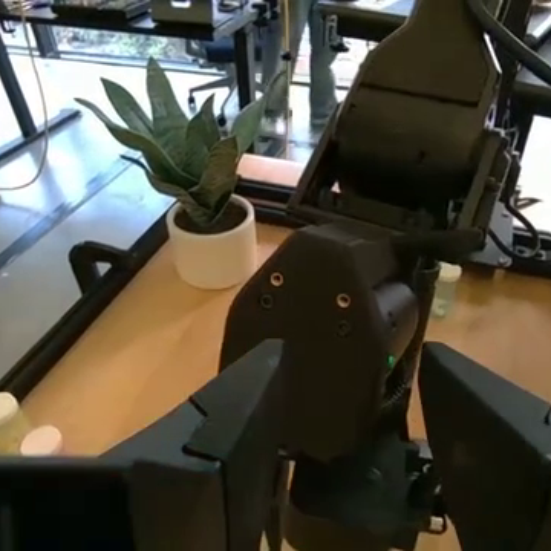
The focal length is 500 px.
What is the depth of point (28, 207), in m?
2.398
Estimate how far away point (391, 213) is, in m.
0.217
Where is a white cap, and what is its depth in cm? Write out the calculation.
Position in the image: (45, 438)
Edge pixels: (22, 440), (61, 440)
Apparent size = 61 - 22 = 39 px
Physical size ≈ 2.8 cm
Distance from the camera = focal length * physical size / apparent size = 500 * 2.8 / 39 = 35.9 cm
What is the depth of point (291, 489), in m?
0.207
